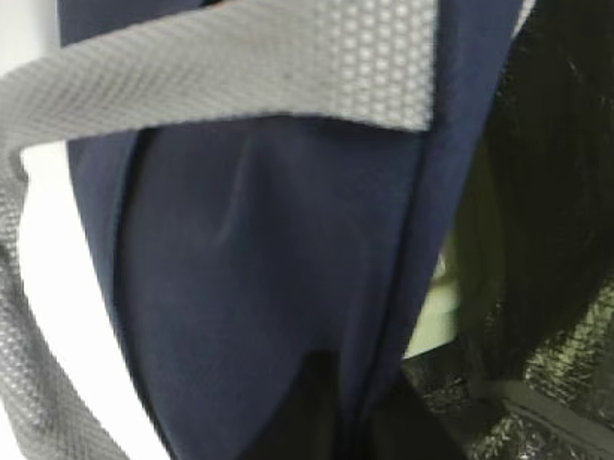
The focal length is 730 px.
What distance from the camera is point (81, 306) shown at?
327 millimetres

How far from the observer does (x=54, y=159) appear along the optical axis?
0.317 meters

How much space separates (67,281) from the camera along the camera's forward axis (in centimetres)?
32.6

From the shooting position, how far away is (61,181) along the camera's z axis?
1.050 ft

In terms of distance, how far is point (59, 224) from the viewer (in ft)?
1.057

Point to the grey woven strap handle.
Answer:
(220, 60)
